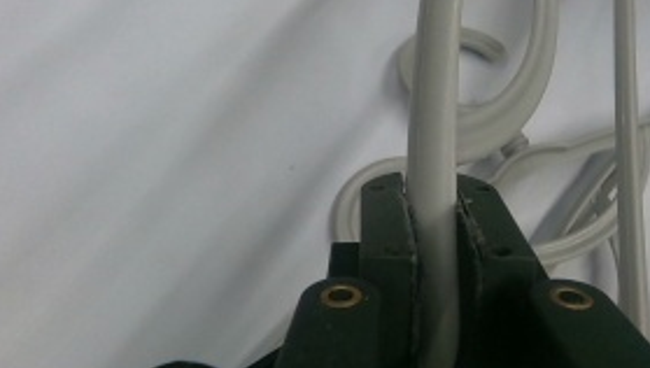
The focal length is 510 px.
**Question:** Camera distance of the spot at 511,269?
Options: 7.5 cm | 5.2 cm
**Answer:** 7.5 cm

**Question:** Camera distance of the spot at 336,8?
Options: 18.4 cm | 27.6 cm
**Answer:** 27.6 cm

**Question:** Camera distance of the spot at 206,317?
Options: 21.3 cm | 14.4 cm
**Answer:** 21.3 cm

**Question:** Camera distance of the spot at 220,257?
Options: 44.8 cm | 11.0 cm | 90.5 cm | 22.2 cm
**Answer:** 22.2 cm

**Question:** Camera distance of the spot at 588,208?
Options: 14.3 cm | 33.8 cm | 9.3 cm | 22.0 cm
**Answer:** 22.0 cm

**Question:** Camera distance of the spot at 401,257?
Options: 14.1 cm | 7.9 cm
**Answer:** 7.9 cm

